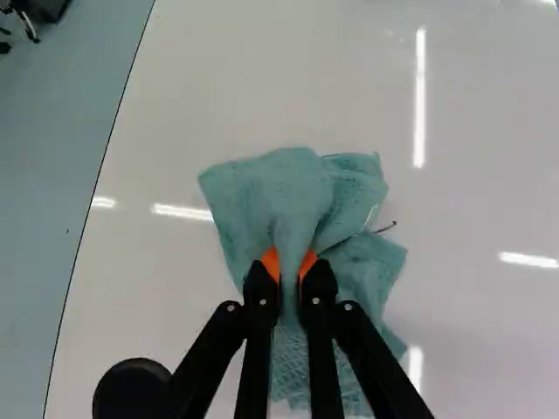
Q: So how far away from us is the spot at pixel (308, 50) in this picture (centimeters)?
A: 27.0 cm
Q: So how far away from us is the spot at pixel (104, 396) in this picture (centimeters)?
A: 19.2 cm
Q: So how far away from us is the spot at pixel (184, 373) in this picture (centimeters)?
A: 9.0 cm
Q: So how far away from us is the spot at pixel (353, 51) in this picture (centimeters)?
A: 26.8 cm
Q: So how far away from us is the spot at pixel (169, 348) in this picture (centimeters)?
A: 20.2 cm
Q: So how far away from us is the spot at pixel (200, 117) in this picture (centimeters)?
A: 25.2 cm
